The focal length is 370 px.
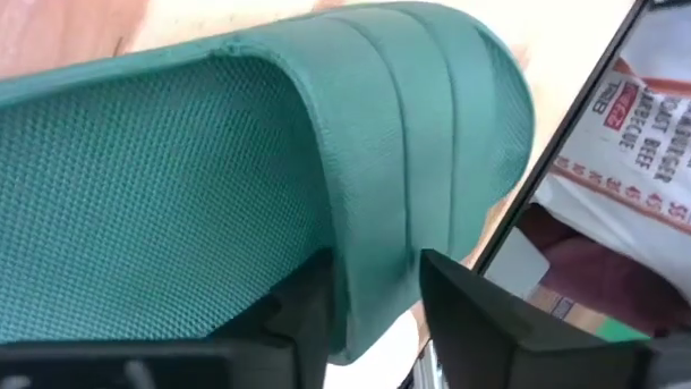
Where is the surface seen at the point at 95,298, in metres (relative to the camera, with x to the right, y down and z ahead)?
(-0.068, 0.028, 0.099)

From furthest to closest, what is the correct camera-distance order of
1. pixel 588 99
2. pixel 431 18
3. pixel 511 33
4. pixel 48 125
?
pixel 588 99
pixel 511 33
pixel 431 18
pixel 48 125

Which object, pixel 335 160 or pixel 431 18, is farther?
pixel 431 18

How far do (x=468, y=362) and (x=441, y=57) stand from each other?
82mm

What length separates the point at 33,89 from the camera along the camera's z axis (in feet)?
0.255

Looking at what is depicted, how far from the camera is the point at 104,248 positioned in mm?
97

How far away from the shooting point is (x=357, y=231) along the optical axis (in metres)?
0.094

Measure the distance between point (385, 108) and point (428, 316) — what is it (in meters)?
0.055

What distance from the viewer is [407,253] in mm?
115

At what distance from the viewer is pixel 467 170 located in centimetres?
12.5

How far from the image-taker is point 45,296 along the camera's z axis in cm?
9.3

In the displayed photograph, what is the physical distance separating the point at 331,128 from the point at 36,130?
0.218 feet

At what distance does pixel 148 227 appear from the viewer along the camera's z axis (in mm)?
101

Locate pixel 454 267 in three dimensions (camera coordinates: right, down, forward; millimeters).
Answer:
(27, 18, 90)

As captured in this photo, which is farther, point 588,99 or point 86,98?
point 588,99

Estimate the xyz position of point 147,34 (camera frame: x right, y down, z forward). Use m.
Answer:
(-0.054, -0.044, 0.100)

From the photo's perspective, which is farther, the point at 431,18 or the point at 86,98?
the point at 431,18

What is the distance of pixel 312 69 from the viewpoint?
81 millimetres

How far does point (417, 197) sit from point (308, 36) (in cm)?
5.4

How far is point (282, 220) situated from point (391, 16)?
2.70 inches

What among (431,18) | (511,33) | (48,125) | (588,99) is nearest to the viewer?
(48,125)

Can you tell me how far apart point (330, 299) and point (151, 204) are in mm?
55

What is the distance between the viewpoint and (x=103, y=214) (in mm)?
94
